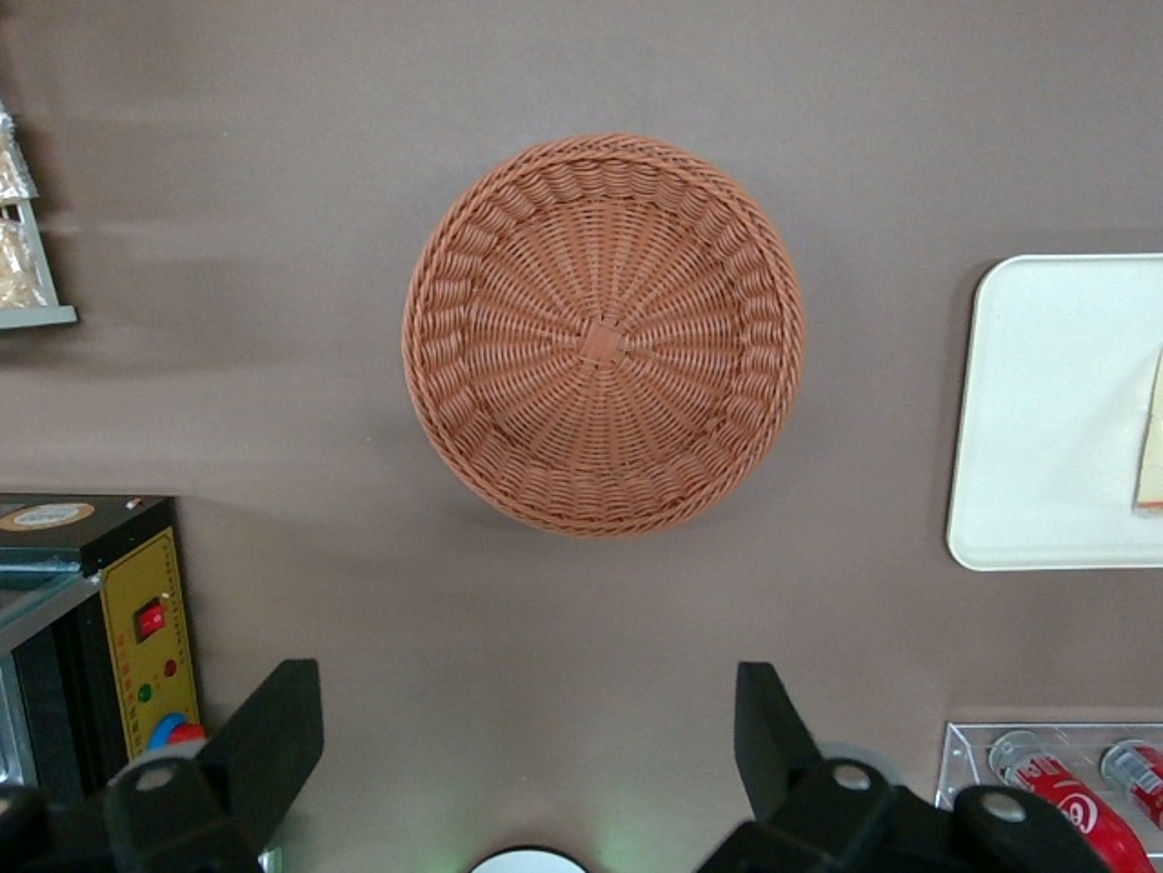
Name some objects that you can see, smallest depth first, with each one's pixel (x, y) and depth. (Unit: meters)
- black and yellow machine: [99, 666]; 0.504 m
- round wicker basket: [604, 335]; 0.552 m
- white rectangular tray: [1065, 351]; 0.570 m
- red soda can: [1018, 759]; 0.634 m
- clear plastic tray: [1080, 746]; 0.660 m

